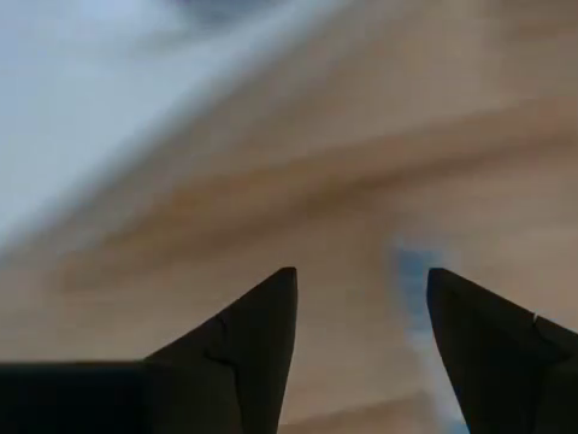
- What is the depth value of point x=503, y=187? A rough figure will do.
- About 13 centimeters.
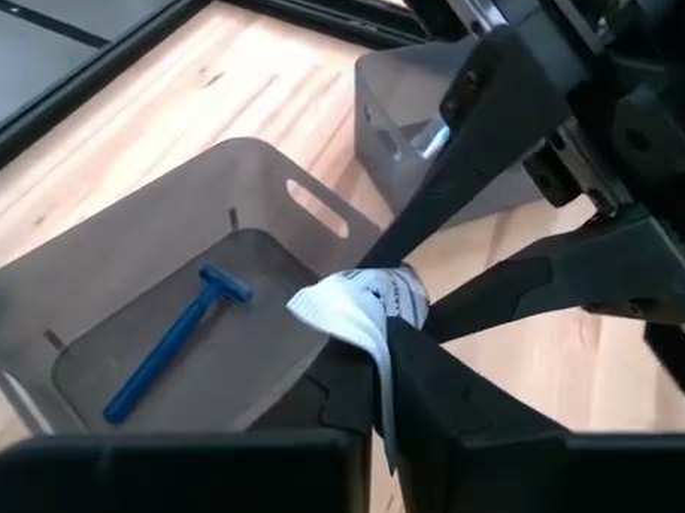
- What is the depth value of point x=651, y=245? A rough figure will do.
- About 12 centimeters.
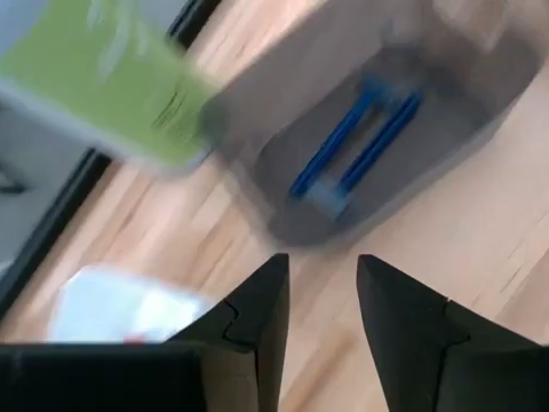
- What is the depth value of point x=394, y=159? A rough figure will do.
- About 29 centimeters.
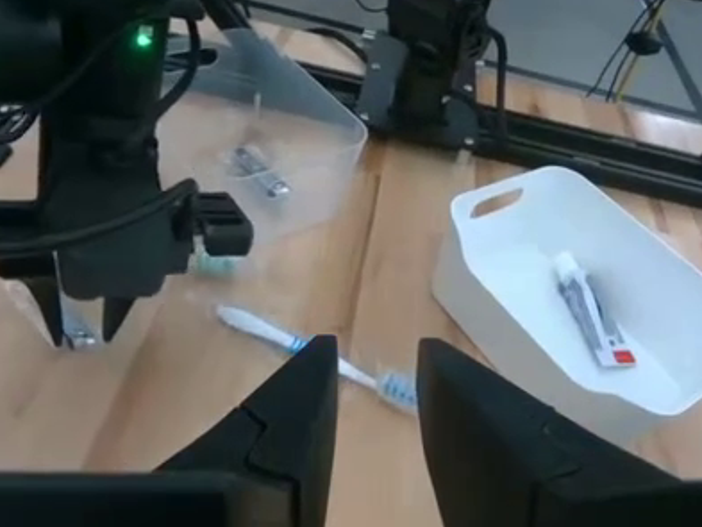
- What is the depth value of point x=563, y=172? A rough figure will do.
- About 46 centimeters.
